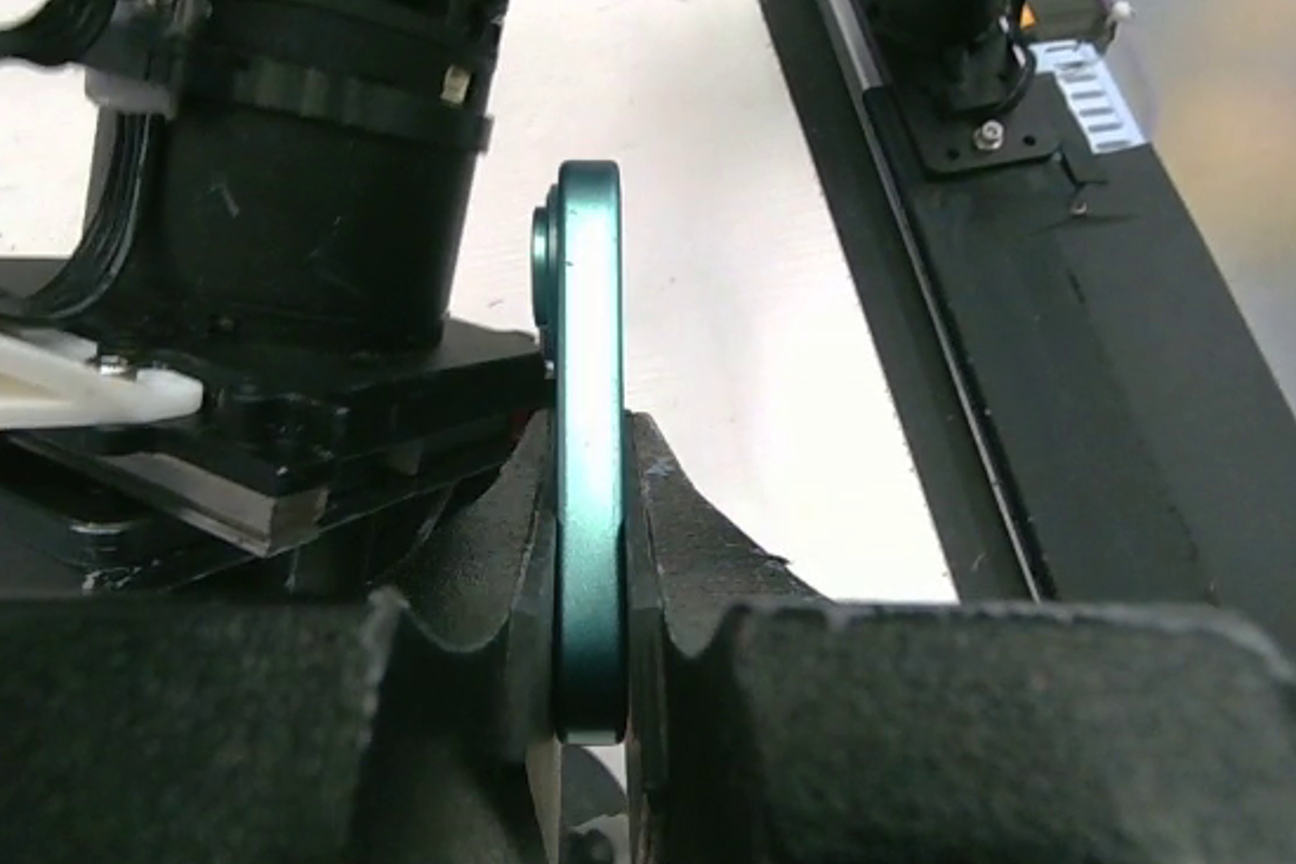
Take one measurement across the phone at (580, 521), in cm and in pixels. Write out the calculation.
Physical size ≈ 6.7 cm
Opposite edges: (574, 161), (585, 742)
Size in pixels = √((585 − 574)² + (742 − 161)²) = 581 px
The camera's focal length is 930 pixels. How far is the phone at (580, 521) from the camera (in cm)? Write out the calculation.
Distance from the camera = focal length × physical size ÷ size in pixels = 930 × 6.7 ÷ 581 = 10.7 cm
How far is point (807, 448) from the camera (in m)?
0.402
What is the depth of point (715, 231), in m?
0.449
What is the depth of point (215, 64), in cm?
12.0
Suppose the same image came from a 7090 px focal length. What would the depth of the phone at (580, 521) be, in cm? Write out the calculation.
Distance from the camera = focal length × physical size ÷ size in pixels = 7090 × 6.7 ÷ 581 = 81.8 cm
